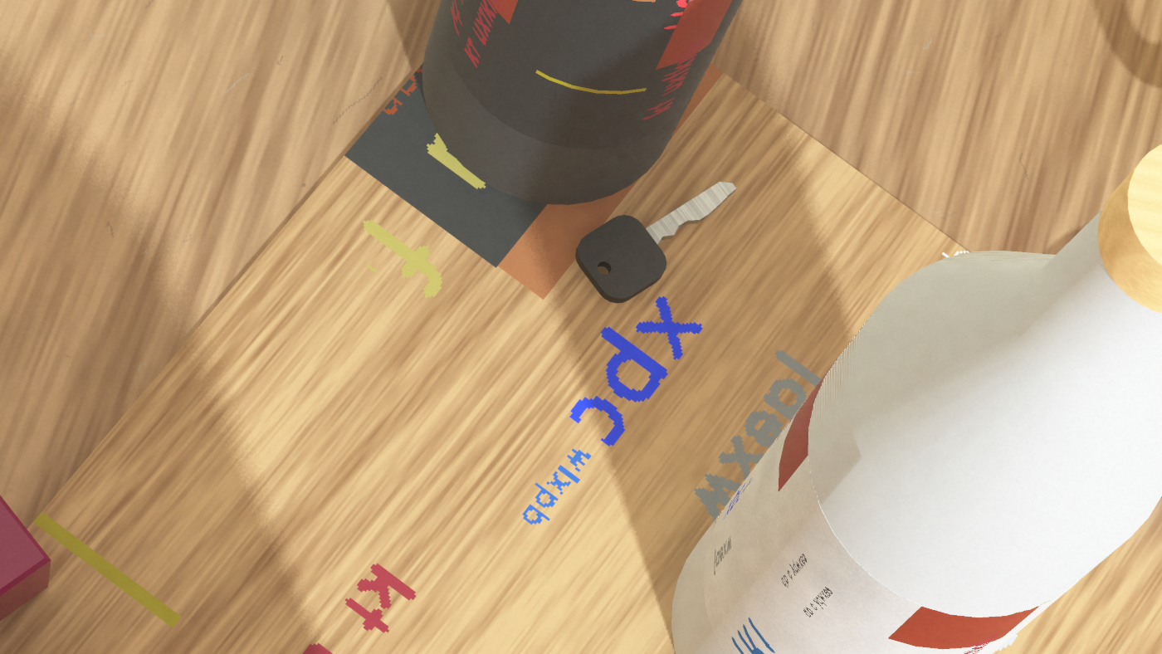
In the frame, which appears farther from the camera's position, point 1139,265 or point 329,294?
point 329,294

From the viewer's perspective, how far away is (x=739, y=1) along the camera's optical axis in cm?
82.0

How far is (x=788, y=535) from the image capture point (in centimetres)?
75.1

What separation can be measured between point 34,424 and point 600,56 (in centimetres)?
18.5

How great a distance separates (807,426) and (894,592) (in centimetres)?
4.4

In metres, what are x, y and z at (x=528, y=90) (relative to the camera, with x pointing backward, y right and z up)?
(-0.843, -0.014, 0.063)

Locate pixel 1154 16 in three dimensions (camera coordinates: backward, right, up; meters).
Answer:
(-0.966, 0.175, 0.095)

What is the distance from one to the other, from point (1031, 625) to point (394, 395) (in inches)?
7.47

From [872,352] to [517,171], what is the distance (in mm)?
216

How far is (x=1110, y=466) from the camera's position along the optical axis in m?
0.67

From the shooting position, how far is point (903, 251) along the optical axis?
92.0 cm

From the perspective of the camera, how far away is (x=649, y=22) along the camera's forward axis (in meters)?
0.80

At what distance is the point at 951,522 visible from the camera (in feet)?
2.24

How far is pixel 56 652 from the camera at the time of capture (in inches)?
32.77

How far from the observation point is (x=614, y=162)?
0.88 m

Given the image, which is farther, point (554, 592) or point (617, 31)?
point (554, 592)

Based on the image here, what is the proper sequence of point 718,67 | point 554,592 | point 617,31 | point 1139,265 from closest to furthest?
point 1139,265 → point 617,31 → point 554,592 → point 718,67

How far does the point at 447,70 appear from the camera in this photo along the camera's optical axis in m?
0.88

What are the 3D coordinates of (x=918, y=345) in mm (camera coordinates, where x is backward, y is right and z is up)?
(-680, 73, -4)

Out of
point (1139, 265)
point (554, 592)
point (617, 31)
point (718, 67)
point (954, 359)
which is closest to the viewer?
point (1139, 265)

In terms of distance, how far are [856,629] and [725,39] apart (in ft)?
0.80

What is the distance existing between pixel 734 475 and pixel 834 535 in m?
0.16
